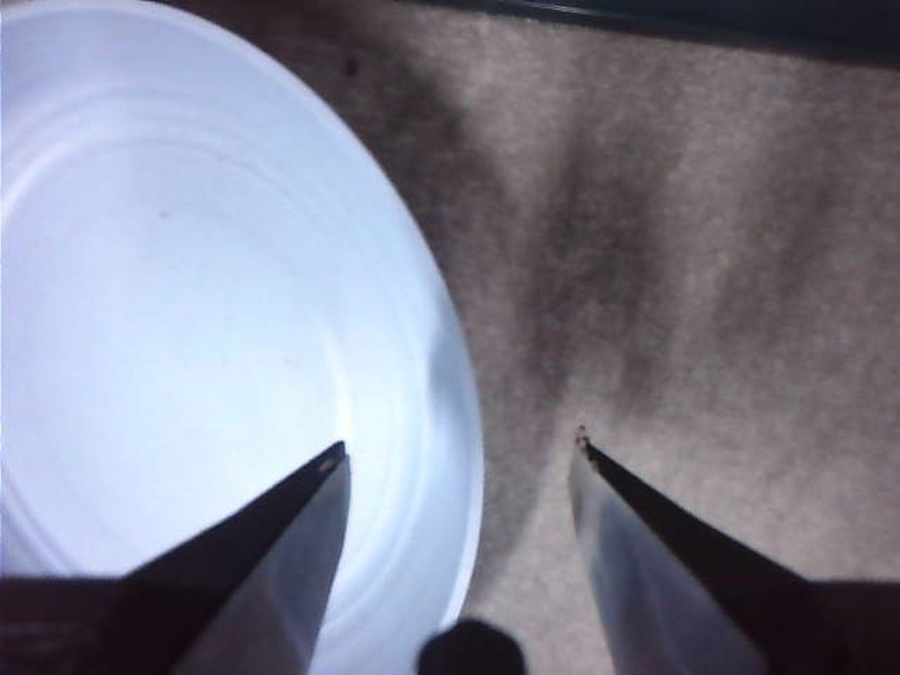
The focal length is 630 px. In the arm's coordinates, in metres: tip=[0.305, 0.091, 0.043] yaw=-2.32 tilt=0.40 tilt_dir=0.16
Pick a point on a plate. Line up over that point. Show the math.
Plate: at (227, 301)
Where the gripper would land: (485, 466)
Gap right in the image: about -0.079 m
Gap up in the image: about 0.030 m
Image right, in the arm's axes = (cos(yaw), sin(yaw)) = (cos(-2.32), sin(-2.32)) = (-0.681, -0.732)
Image up, in the arm's axes = (-sin(yaw), cos(yaw)) = (0.732, -0.681)
Move = gap right * image right + gap up * image up = -0.079 * (-0.681, -0.732) + 0.030 * (0.732, -0.681) = (0.076, 0.037) m
Goal = tip + move = (0.305, 0.091) + (0.076, 0.037) = (0.381, 0.128) m
Length of the move = sqrt(0.076^2 + 0.037^2) = 0.085 m
Lined up before moving (within 0.02 m)? 0.085 >= 0.02, so no
